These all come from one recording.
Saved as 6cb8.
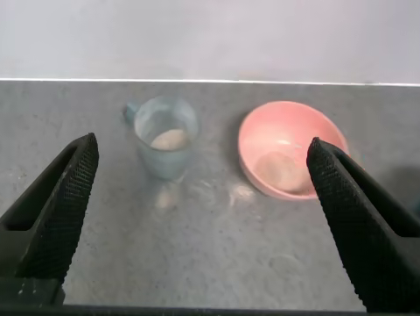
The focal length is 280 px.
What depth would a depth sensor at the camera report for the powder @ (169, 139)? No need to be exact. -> 38 cm.
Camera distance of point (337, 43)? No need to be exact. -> 47 cm.
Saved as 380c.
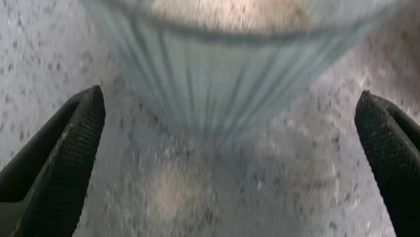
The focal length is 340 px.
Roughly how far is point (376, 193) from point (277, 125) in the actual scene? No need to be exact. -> 5 cm.
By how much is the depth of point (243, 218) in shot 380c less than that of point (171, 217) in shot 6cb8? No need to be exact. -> 25 cm.
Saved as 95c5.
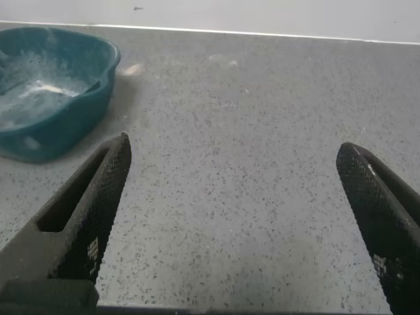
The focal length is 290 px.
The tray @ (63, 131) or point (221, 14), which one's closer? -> The tray @ (63, 131).
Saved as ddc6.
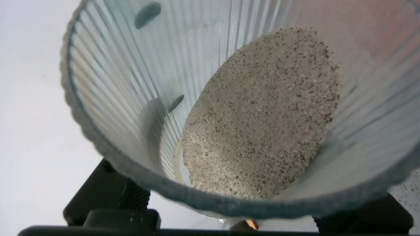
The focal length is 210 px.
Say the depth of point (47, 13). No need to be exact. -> 26 cm.
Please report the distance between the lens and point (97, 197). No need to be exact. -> 8 cm.
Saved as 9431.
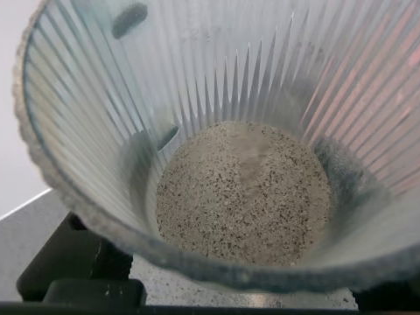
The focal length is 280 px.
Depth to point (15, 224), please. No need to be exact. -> 50 cm.
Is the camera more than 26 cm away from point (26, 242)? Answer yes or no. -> Yes.
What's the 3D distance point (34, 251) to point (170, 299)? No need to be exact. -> 28 cm.
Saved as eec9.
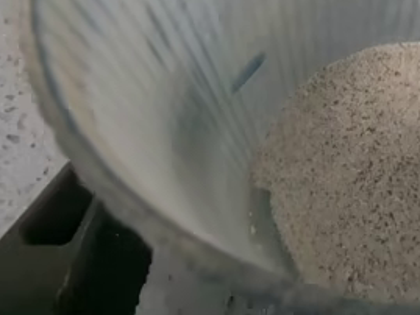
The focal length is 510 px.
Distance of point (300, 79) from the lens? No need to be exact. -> 16 cm.
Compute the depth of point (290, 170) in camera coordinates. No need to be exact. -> 15 cm.
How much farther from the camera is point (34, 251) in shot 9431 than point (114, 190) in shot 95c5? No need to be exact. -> 35 cm.
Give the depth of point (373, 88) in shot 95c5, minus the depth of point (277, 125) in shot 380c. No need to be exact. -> 33 cm.
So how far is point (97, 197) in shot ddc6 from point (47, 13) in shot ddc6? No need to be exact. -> 29 cm.
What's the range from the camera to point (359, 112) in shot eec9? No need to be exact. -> 15 cm.
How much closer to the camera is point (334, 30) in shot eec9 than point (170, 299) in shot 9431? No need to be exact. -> 14 cm.
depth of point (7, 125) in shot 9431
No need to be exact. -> 33 cm.
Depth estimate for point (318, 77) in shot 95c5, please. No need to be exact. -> 50 cm.
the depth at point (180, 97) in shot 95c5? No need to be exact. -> 45 cm.
